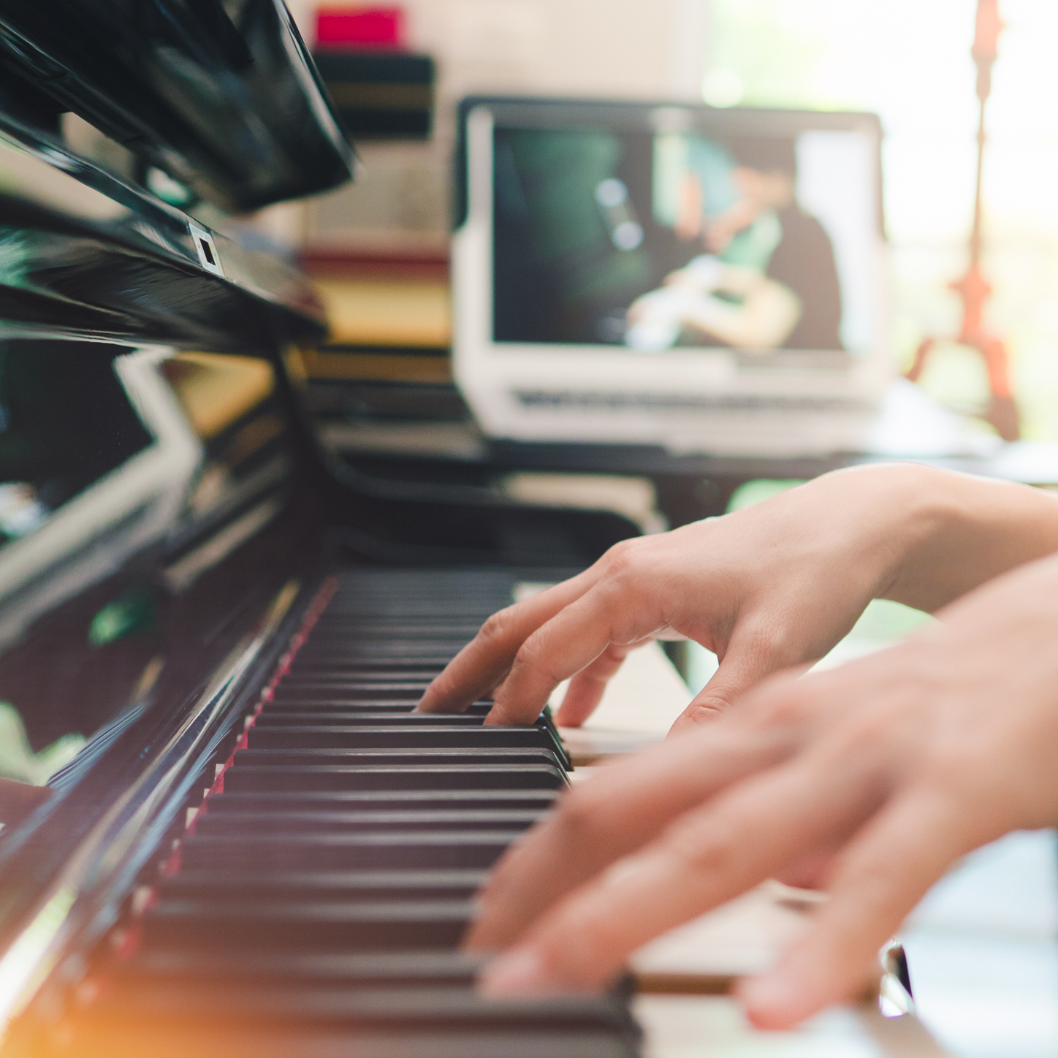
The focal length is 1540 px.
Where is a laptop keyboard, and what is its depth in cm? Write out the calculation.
Location: (682, 402)
Endpoints: (516, 397), (871, 406)
Size in pixels = √((871 − 516)² + (406 − 397)²) = 355 px
True size ≈ 22.3 cm
Depth = focal length × true size ÷ size in pixels = 1540 × 22.3 ÷ 355 = 96.7 cm
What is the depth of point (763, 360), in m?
1.02
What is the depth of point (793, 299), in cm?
104.5
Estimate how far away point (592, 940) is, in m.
0.26
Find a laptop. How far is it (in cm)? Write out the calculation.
Location: (669, 276)
Endpoints: (454, 245), (889, 307)
Size in pixels = √((889 − 454)² + (307 − 245)²) = 439 px
True size ≈ 30.0 cm
Depth = focal length × true size ÷ size in pixels = 1540 × 30.0 ÷ 439 = 105.2 cm
